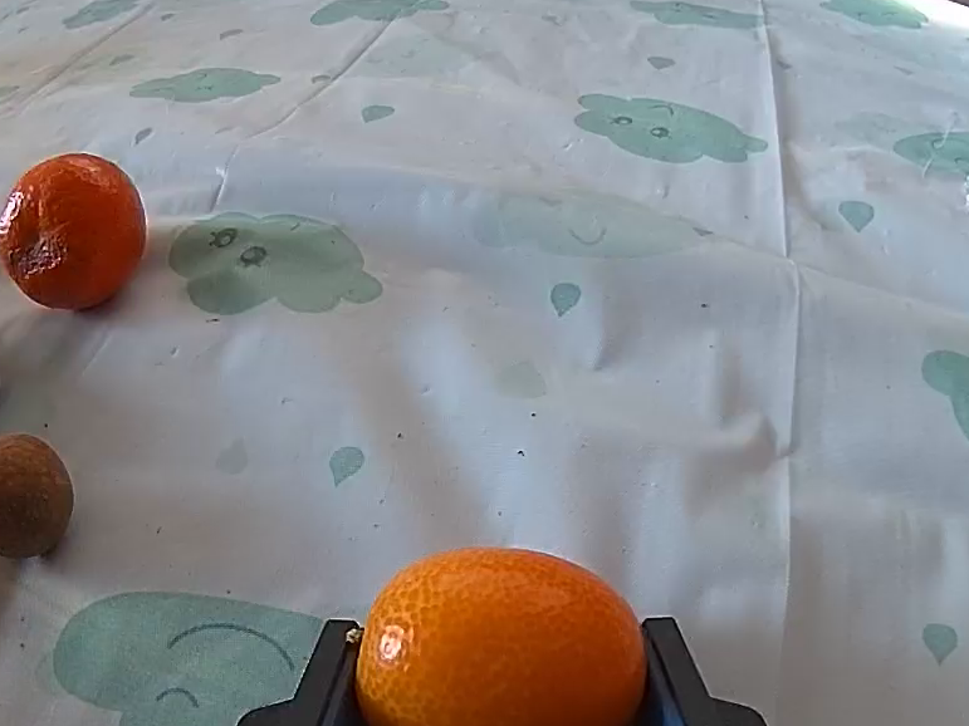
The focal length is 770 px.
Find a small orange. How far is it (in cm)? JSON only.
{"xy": [498, 671], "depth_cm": 9.6}
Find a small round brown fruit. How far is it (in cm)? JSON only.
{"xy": [15, 479], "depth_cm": 13.1}
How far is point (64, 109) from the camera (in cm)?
28.2
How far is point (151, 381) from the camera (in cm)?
17.2
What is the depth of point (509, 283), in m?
0.187
